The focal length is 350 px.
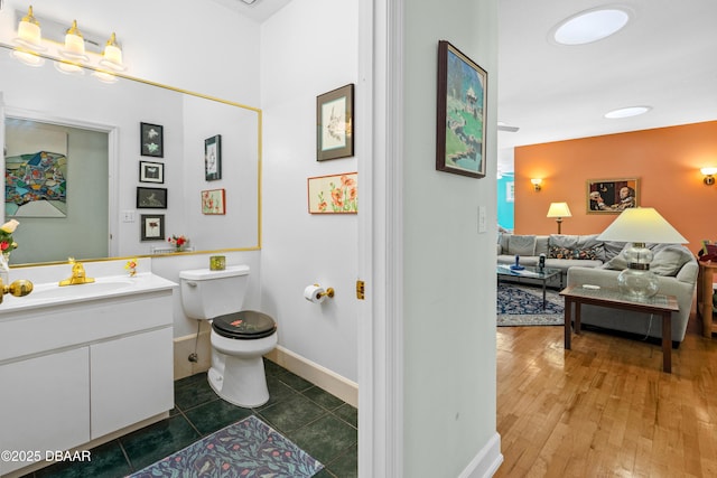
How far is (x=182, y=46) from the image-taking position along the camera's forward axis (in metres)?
2.37

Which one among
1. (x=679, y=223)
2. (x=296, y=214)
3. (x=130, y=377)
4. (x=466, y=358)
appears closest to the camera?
(x=466, y=358)

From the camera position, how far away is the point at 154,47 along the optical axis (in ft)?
7.41

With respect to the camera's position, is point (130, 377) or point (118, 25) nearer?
point (130, 377)

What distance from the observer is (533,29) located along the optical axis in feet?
8.83

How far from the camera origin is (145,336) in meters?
1.81

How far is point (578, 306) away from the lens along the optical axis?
332cm

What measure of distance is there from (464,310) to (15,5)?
2.67 metres

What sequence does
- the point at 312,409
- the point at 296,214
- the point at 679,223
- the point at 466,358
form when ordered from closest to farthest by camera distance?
1. the point at 466,358
2. the point at 312,409
3. the point at 296,214
4. the point at 679,223

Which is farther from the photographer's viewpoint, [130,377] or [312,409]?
[312,409]

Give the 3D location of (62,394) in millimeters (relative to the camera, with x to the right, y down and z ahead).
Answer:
(-1306, 686, 1563)

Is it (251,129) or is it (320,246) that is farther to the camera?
(251,129)

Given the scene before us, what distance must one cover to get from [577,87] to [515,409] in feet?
11.7

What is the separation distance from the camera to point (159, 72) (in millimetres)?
2297

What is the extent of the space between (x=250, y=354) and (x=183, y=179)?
1294mm

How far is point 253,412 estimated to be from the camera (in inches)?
80.4

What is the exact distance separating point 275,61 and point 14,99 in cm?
153

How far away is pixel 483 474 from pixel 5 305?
6.94ft

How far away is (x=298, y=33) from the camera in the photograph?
240 centimetres

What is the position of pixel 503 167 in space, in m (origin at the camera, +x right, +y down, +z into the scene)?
(3.88, -1.92, 9.49)

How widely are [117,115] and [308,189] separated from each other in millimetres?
1221

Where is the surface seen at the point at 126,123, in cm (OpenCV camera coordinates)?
(-143, -71, 218)

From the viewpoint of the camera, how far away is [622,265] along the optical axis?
3639 millimetres
